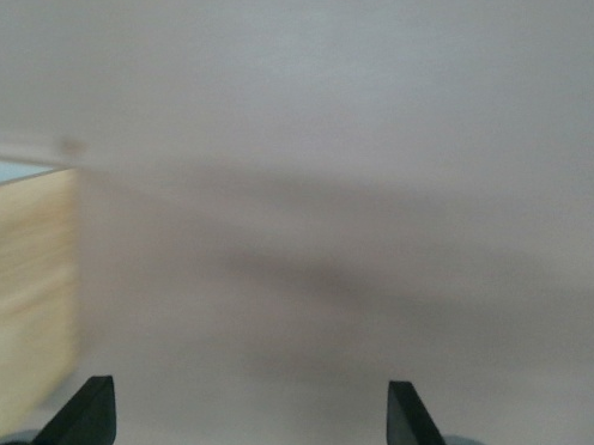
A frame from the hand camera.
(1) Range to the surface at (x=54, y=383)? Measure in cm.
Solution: approximately 53.9 centimetres
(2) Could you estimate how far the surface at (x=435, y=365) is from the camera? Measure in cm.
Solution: approximately 55.3 centimetres
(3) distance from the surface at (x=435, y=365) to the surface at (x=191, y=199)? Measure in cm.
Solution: approximately 34.6 centimetres
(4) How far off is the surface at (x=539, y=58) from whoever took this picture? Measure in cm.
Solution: approximately 45.9 centimetres
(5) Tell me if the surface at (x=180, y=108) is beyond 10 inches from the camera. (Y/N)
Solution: Y
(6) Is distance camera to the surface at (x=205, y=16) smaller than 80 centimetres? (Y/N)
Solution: Y
